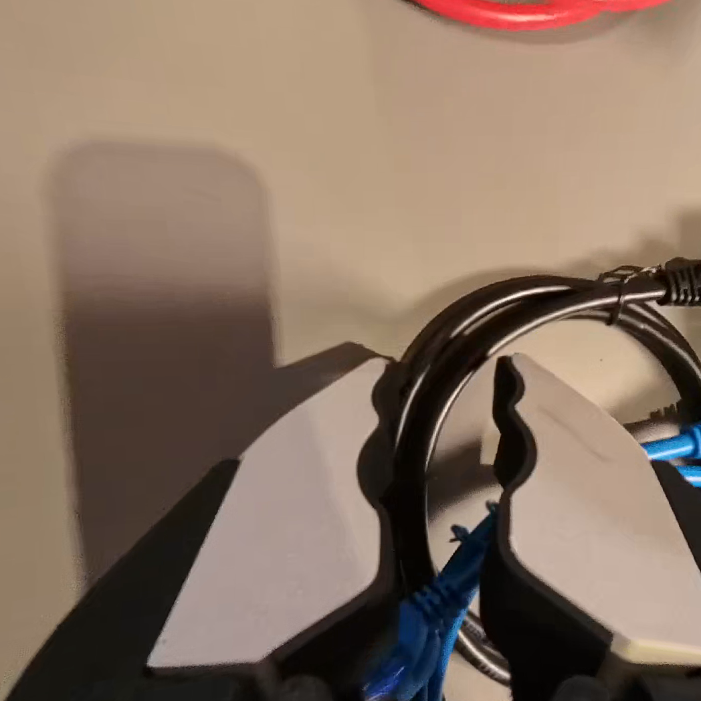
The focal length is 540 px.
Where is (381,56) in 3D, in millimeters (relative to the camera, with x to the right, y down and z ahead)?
(11, -79, 156)

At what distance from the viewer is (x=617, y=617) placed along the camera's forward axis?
5.9cm

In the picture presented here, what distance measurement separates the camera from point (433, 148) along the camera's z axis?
0.156m

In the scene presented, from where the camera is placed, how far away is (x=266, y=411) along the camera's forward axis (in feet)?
0.490

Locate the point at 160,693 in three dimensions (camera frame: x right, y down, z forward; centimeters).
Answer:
(-2.0, 3.9, 6.2)

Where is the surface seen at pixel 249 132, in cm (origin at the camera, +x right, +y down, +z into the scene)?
(-2.3, -5.5, 15.2)

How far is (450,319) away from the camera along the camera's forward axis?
5.88 inches

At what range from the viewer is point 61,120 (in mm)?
148

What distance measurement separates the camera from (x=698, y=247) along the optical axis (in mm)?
164

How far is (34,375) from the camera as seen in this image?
0.475 ft

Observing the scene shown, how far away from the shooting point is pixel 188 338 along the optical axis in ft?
0.487

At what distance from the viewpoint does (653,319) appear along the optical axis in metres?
0.152
